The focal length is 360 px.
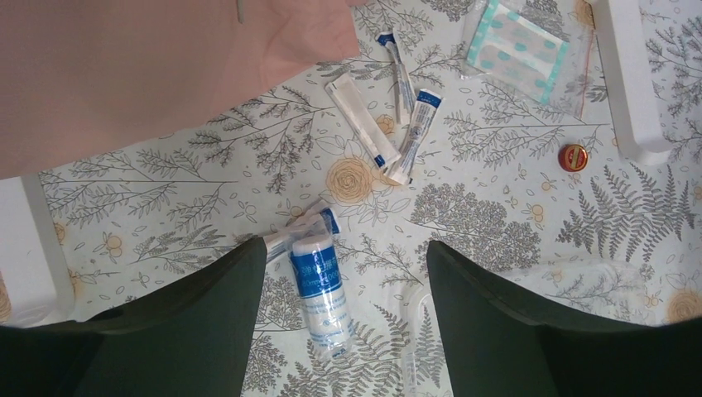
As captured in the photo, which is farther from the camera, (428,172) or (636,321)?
(636,321)

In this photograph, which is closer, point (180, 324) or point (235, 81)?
point (180, 324)

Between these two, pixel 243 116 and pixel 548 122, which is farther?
pixel 548 122

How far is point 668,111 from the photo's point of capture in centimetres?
35.2

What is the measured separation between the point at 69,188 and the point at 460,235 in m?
0.318

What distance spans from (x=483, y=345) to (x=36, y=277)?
0.302 metres

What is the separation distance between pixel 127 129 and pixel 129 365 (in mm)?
184

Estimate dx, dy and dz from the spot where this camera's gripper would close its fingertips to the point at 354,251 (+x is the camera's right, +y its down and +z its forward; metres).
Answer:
(0.004, 0.023, 0.154)

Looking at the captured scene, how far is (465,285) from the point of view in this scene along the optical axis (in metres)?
0.102

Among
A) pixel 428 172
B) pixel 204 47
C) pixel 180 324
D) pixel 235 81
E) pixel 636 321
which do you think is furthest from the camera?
pixel 636 321

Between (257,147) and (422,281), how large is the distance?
181 millimetres

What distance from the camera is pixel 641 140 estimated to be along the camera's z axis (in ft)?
1.064

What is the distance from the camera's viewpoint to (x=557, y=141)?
333mm

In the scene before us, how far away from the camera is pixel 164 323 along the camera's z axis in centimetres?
6.9

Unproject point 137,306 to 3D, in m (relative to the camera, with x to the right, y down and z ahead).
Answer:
(-0.049, 0.024, 0.080)

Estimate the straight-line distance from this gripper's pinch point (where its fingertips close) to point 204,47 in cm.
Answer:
14.8

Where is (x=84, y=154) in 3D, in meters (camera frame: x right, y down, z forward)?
(-0.153, -0.027, 0.200)

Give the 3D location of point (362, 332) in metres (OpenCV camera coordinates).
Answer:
(0.008, 0.112, 0.304)

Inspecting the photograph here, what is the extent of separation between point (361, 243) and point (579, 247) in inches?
8.33

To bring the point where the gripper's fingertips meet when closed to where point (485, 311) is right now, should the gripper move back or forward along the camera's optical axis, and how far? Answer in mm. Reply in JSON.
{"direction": "back", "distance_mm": 62}

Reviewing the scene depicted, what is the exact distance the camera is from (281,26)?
0.783 feet

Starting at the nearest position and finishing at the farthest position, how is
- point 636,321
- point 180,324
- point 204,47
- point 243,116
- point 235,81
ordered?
point 180,324 < point 204,47 < point 235,81 < point 243,116 < point 636,321

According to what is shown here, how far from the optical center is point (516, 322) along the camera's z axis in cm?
7.1

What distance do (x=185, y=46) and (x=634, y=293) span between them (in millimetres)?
436

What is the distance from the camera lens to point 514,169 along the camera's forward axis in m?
0.326

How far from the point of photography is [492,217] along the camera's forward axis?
1.058ft

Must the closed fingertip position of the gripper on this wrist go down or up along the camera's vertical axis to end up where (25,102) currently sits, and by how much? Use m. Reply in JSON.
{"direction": "up", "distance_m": 0.061}
